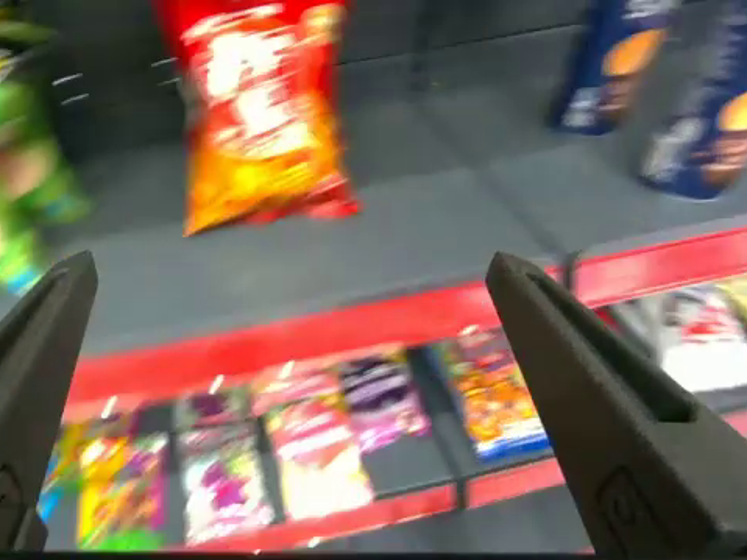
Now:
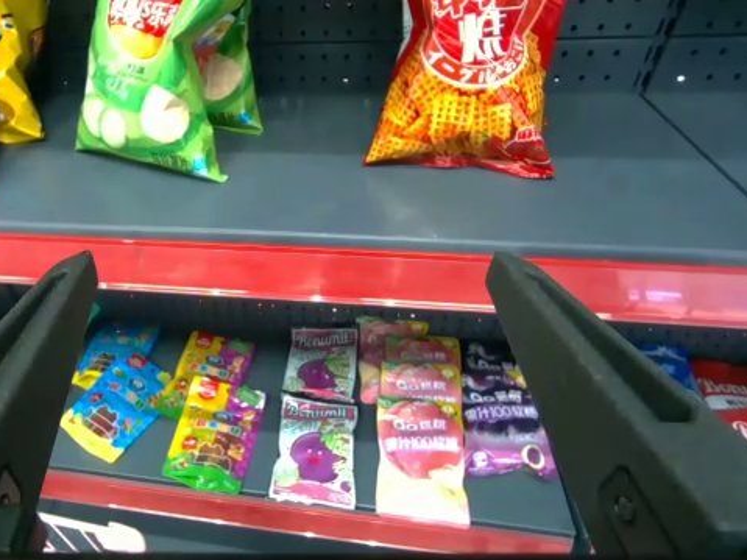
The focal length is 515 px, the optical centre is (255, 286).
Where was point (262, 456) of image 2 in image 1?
[173, 501]
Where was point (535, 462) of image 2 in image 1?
[412, 425]
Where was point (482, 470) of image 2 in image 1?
[372, 446]
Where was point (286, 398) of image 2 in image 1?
[183, 435]
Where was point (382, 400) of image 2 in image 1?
[273, 409]
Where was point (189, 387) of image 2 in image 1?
[82, 457]
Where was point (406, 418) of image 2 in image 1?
[297, 421]
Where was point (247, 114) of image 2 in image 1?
[65, 199]
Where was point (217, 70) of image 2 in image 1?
[19, 165]
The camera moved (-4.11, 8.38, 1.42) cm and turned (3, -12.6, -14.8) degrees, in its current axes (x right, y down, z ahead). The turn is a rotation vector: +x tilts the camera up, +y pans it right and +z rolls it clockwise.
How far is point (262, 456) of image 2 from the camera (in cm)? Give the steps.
Match in image 1: (173, 501)
Lens distortion: small
Corrected for the turn = (173, 501) rotated by (-3, 12.6, 14.8) degrees = (230, 514)
Disparity in y = 514 − 456 = 58 px
Pixels from centre = 514 − 286 = 228 px
Depth = (focal length × move down − pixels from centre × move ahead) ÷ disparity = (515 × 8.38 − 228 × 1.42) ÷ 58 = (4315.7 − 323.76) ÷ 58 = 3991.94 ÷ 58 = 68.8 cm
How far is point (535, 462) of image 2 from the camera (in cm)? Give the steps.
Match in image 1: (412, 425)
Lens distortion: small
Corrected for the turn = (412, 425) rotated by (-3, 12.6, 14.8) degrees = (499, 524)
Disparity in y = 524 − 462 = 62 px
Pixels from centre = 524 − 286 = 238 px
Depth = (focal length × move down − pixels from centre × move ahead) ÷ disparity = (515 × 8.38 − 238 × 1.42) ÷ 62 = (4315.7 − 337.96) ÷ 62 = 3977.74 ÷ 62 = 64.2 cm
